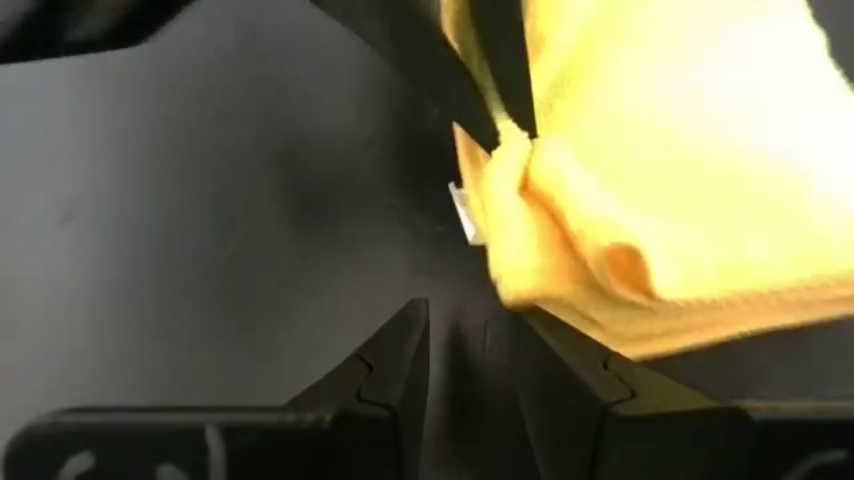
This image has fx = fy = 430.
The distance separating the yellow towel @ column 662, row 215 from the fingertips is 5.1 centimetres.
